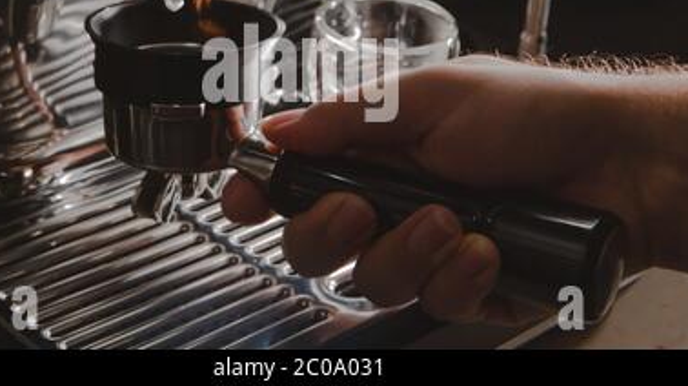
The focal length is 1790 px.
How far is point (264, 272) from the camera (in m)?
0.682
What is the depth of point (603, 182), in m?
0.676
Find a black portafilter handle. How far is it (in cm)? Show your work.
Pixel: (499, 215)
Endpoints: (233, 153), (623, 270)
Size in the image = sqrt((623 - 233)^2 + (270 - 153)^2) = 407 px
True size ≈ 12.9 cm
Depth = focal length * true size / size in the image = 1790 * 12.9 / 407 = 56.7 cm
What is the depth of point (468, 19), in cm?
96.4
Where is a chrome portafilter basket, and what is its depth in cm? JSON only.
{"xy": [181, 91], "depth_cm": 61.9}
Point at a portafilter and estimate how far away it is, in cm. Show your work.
Pixel: (295, 182)
Endpoints: (99, 59), (619, 281)
Size in the image = sqrt((619 - 99)^2 + (281 - 59)^2) = 565 px
True size ≈ 19.4 cm
Depth = focal length * true size / size in the image = 1790 * 19.4 / 565 = 61.5 cm
